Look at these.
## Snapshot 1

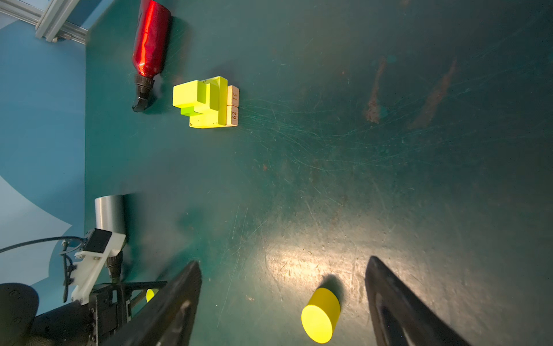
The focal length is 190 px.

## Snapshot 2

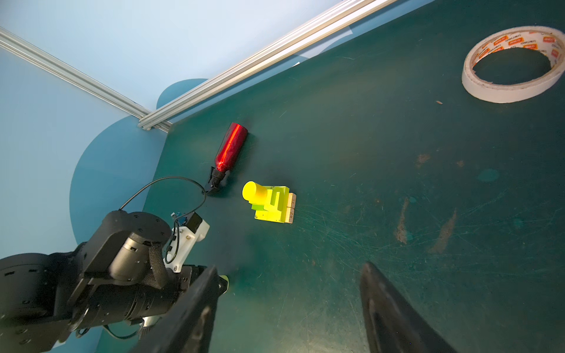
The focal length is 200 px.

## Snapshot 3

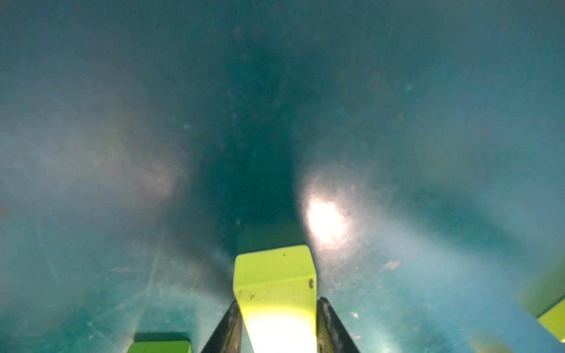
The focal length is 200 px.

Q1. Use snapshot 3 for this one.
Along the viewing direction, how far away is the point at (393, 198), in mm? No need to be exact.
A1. 75

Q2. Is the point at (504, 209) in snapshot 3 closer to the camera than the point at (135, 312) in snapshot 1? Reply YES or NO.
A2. YES

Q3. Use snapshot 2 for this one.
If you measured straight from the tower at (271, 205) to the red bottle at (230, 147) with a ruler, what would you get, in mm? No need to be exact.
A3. 209

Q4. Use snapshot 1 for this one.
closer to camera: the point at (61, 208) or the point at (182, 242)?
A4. point at (182, 242)

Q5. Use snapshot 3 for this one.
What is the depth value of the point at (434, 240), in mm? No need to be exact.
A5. 90

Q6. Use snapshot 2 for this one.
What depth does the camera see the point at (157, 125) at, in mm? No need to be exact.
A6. 795

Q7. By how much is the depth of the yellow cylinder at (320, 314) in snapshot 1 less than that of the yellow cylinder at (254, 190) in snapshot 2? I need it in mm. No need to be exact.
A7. 149

